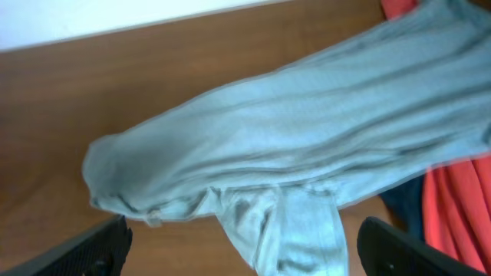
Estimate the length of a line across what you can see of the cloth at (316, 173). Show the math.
Physical size ≈ 27.6 cm
Endpoints: (274, 71), (345, 243)
Size in the image = √((345 − 274)² + (243 − 71)²) = 186 px
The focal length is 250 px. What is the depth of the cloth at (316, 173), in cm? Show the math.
Distance from the camera = focal length × physical size / size in the image = 250 × 27.6 / 186 = 37.1 cm
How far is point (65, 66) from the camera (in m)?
0.502
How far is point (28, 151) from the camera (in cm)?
43.3
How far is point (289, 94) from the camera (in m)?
0.404
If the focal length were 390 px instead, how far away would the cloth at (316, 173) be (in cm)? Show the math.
Distance from the camera = focal length × physical size / size in the image = 390 × 27.6 / 186 = 57.9 cm
